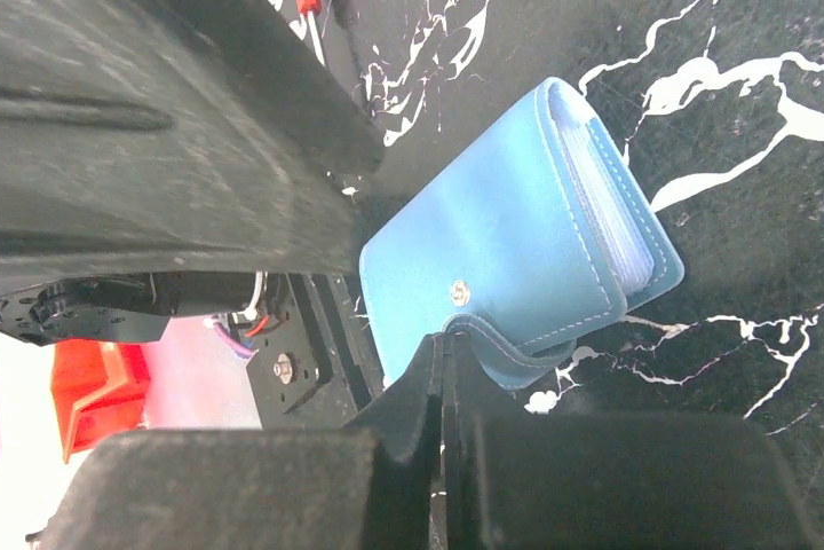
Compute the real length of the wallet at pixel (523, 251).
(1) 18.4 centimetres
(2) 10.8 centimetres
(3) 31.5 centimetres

2

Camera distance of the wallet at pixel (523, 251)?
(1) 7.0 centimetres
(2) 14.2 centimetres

2

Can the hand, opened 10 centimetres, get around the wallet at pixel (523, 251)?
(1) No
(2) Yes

2

